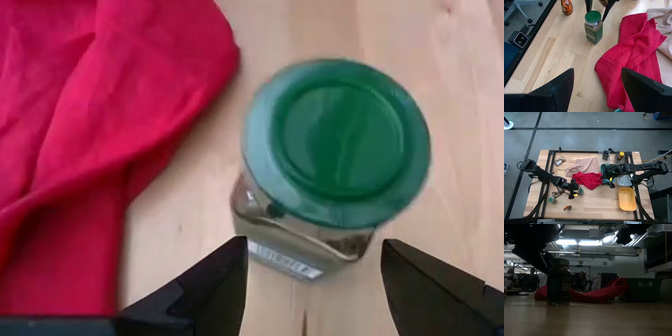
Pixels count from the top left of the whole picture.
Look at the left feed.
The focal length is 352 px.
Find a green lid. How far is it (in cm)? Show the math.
Location: (336, 125)
Edges: (243, 144), (428, 144)
Apparent size = 428 - 243 = 185 px
Actual size ≈ 4.3 cm
Distance = focal length · actual size / apparent size = 352 · 4.3 / 185 = 8.2 cm
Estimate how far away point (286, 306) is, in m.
0.170
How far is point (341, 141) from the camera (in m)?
0.081
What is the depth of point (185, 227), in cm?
18.0
